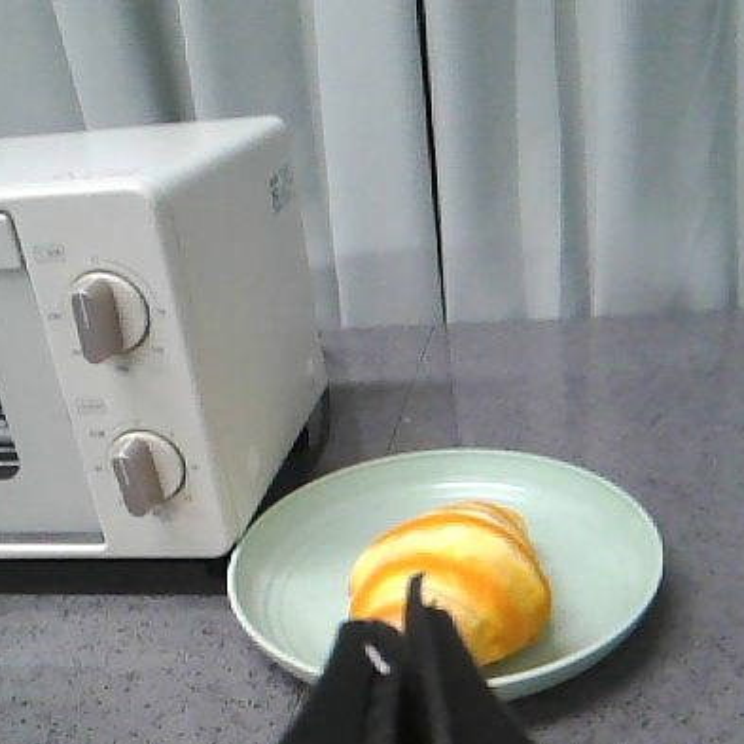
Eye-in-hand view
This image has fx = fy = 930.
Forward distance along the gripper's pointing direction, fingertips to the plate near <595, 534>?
About 30.9 centimeters.
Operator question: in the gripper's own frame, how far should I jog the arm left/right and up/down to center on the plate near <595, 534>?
It's 9.9 centimeters to the right and 13.4 centimeters down.
